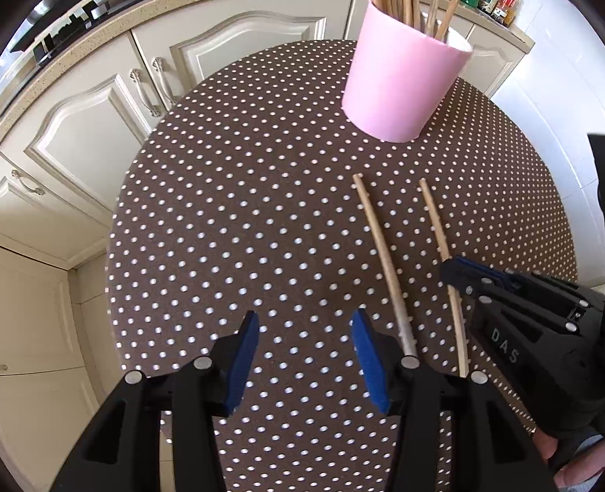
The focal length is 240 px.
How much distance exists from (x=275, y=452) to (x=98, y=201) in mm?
776

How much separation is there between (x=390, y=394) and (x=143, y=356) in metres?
0.161

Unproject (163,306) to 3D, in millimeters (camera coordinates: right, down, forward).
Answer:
(-96, 41, 144)

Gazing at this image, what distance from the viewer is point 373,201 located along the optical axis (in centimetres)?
17.3

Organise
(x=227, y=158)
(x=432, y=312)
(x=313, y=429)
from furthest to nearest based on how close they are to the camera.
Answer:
1. (x=227, y=158)
2. (x=432, y=312)
3. (x=313, y=429)

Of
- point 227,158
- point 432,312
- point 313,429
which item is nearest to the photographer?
point 313,429

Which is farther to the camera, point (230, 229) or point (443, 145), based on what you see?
point (443, 145)

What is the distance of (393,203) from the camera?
174 millimetres

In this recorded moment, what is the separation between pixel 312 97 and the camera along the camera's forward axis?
0.656 feet

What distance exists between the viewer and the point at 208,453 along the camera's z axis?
0.038 meters

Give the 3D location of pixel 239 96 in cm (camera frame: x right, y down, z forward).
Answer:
(-6.1, -14.5, 19.7)

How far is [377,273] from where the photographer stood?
15.9cm

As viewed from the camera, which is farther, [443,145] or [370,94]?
[443,145]

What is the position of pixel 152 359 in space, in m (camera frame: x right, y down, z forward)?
(-0.105, 0.078, 0.133)

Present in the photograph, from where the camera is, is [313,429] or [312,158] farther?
[312,158]

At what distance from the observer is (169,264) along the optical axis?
152 millimetres

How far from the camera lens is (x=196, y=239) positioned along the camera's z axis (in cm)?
15.8

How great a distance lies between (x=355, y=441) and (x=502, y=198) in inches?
10.38

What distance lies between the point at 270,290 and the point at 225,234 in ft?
0.162

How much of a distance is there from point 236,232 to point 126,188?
0.378ft

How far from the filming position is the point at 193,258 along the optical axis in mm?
154

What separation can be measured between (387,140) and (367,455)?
0.834ft

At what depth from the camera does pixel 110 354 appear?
0.741m
